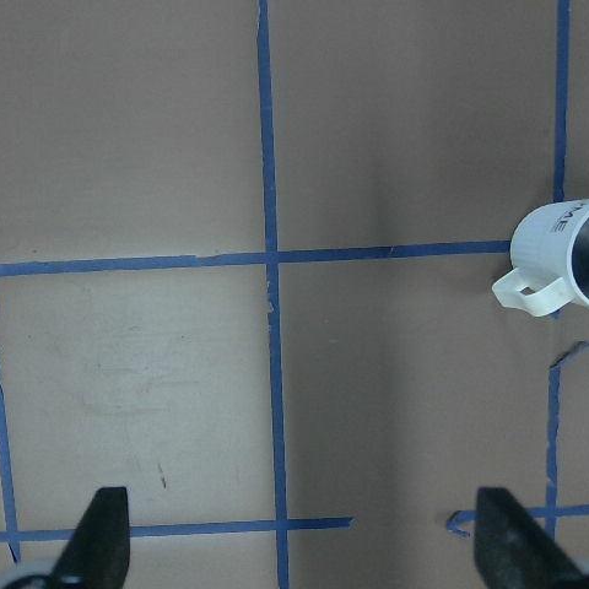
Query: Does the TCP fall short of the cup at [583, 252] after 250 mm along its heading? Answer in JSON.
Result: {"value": true}
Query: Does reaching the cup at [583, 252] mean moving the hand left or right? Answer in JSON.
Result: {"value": "right"}
